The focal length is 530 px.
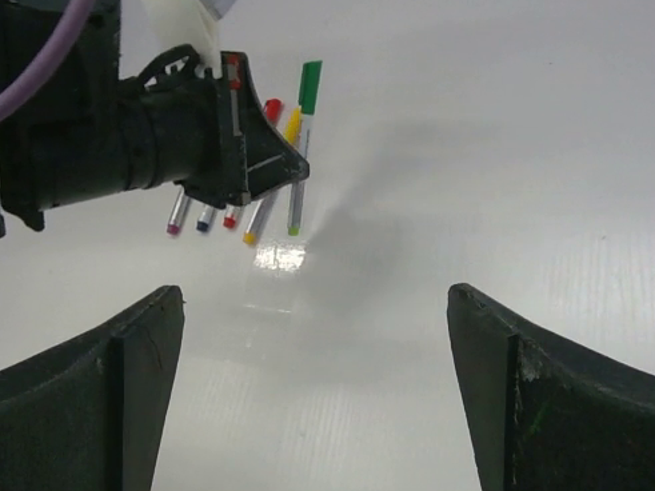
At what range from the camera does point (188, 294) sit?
47.0 centimetres

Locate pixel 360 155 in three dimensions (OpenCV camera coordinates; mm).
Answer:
(30, -81, 469)

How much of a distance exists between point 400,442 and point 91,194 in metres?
0.255

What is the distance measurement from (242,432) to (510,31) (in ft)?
1.354

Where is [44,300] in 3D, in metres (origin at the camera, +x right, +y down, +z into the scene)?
(-0.290, 0.057, 0.528)

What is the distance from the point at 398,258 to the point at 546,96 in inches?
7.16

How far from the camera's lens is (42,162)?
0.258 m

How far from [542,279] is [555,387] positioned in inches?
12.33

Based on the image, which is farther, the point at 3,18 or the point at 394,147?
the point at 394,147

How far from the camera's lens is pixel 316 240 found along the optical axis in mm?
448

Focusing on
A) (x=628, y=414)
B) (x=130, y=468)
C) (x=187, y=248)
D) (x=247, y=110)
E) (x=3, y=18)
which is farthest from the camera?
(x=187, y=248)

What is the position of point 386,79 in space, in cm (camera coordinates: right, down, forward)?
(5.5, -15.7, 49.4)

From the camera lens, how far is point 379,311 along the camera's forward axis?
1.327 feet

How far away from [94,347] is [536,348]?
82 millimetres

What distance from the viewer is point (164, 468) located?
40.9 cm

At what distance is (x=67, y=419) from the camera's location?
8.1 cm

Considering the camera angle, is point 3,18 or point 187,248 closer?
point 3,18

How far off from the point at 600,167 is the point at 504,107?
0.306 feet

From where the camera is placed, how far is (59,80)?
23.8cm

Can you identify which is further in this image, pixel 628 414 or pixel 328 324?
pixel 328 324

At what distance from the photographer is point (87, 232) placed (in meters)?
0.546

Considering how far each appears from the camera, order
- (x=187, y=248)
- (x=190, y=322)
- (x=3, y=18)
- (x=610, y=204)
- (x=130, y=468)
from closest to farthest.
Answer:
1. (x=130, y=468)
2. (x=3, y=18)
3. (x=610, y=204)
4. (x=190, y=322)
5. (x=187, y=248)

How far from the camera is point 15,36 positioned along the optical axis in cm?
21.4
